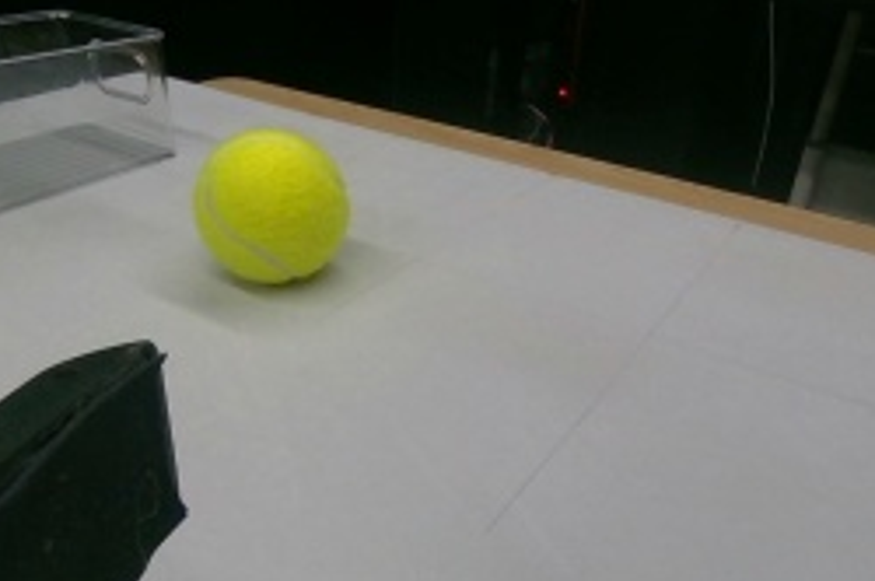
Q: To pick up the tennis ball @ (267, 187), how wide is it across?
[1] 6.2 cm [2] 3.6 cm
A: 1
